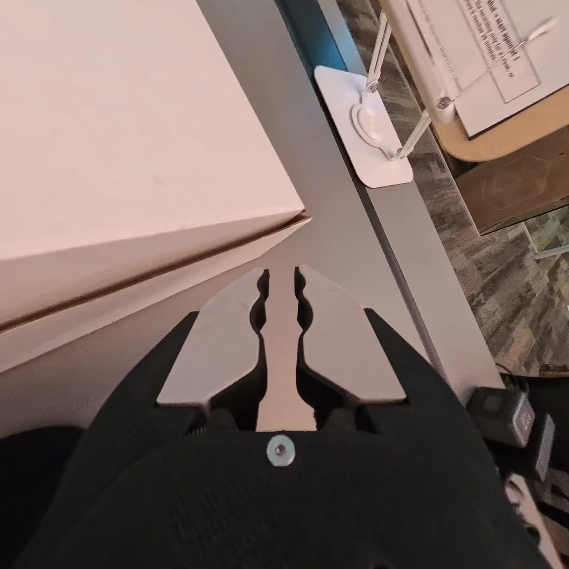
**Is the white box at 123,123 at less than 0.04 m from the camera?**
no

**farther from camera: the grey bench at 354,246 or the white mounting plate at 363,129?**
the white mounting plate

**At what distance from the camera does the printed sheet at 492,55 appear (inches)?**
9.5 in

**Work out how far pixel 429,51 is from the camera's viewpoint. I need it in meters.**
0.266 m

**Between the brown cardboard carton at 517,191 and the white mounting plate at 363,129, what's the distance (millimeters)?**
2374 mm

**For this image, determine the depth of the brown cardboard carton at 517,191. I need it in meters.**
1.934 m

